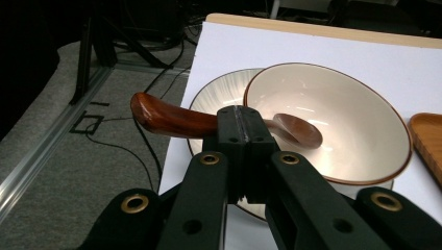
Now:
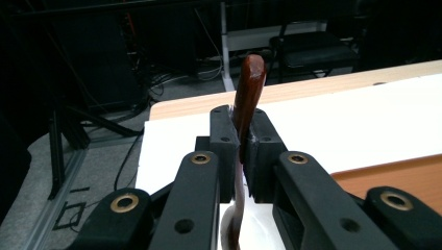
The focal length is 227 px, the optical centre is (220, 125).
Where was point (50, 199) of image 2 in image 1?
[71, 104]
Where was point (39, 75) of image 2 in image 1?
out of view
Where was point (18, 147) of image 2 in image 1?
[48, 43]
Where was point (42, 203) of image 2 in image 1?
[63, 106]
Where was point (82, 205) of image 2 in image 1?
[100, 118]
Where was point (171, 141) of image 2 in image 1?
[231, 43]
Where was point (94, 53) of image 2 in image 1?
out of view
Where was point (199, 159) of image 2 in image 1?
on the gripper
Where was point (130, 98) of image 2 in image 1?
[166, 29]
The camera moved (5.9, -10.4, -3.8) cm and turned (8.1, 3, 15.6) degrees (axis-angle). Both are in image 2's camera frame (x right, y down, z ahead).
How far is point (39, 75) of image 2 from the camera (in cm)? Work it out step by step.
In image 1: out of view, so can't triangulate
Estimated depth ≈ 105.4 cm
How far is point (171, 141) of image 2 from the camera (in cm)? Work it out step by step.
In image 1: (231, 43)
Lens distortion: small
With the camera's turn undone = (231, 43) rotated by (-8.1, -3, -15.6) degrees = (202, 79)
Shift in y = 79 − 141 = -62 px
Pixels from centre = 79 − 125 = -46 px
Depth = (focal length × move down − pixels from centre × move ahead) / shift = (227 × (-10.4) − (-46) × (-3.8)) / (-62) = (-2360.8 − 174.8) / (-62) = -2535.6 / (-62) = 40.9 cm
